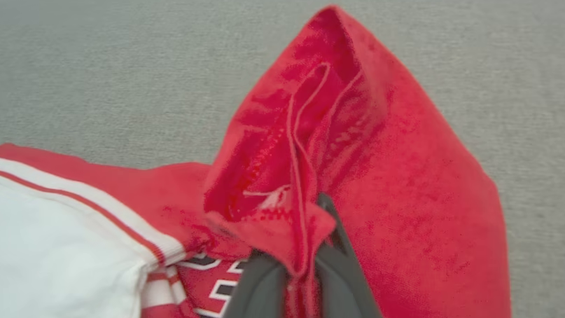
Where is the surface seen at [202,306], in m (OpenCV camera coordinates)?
(-0.038, 0.070, 0.161)

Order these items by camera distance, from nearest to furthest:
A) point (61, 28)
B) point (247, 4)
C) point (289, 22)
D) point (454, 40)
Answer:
point (454, 40)
point (289, 22)
point (247, 4)
point (61, 28)

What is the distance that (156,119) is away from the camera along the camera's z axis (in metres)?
0.237

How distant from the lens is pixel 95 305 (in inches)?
5.90

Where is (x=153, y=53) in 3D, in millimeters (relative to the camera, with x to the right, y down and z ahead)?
(-101, -83, 284)

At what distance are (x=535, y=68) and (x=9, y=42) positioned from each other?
1.483ft

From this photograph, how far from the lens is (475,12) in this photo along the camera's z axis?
0.837 ft

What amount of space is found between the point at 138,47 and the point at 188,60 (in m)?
0.056

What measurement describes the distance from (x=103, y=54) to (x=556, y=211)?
0.336m

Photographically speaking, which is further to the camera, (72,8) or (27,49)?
(72,8)

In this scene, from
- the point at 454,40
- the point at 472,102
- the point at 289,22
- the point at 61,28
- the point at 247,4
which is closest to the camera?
the point at 472,102

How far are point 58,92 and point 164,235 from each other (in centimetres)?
18.4

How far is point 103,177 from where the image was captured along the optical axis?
198 mm

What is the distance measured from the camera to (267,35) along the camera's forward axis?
0.899 ft

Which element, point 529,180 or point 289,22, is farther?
point 289,22

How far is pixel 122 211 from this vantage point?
0.176m

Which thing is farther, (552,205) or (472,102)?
(472,102)

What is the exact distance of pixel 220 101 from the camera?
236 millimetres

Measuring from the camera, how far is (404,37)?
9.73 inches

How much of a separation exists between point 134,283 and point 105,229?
0.036 metres

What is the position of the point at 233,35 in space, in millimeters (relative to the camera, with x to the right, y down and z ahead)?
(-38, -98, 282)

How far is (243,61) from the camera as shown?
25.7cm

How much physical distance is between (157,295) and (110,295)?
1.9 cm
